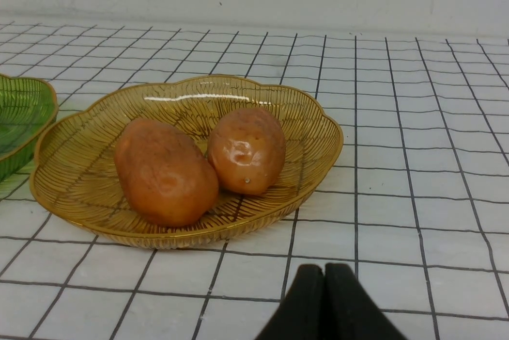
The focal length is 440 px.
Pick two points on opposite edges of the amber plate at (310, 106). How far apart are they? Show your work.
Physical size: about 24.1 cm
Edges: (29, 185), (343, 140)
Size in pixels = sqrt((343 - 29)^2 + (185 - 140)^2) = 317 px
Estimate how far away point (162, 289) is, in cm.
29.3
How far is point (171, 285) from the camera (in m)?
0.29
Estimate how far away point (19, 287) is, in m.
0.29
